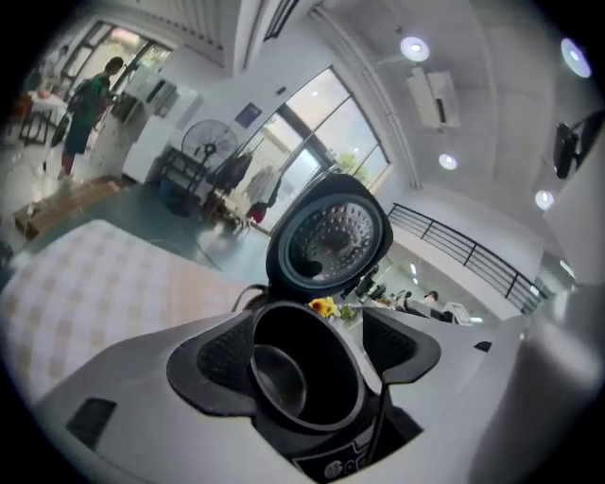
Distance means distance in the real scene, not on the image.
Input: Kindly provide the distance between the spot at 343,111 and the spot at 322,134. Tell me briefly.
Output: Just about 92 centimeters.
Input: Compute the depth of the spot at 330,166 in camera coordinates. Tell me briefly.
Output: About 348 centimeters from the camera.
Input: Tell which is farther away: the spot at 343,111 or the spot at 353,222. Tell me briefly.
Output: the spot at 343,111
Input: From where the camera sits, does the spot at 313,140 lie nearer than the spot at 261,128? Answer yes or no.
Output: No.
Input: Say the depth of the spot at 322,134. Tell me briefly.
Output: Roughly 296 centimeters.
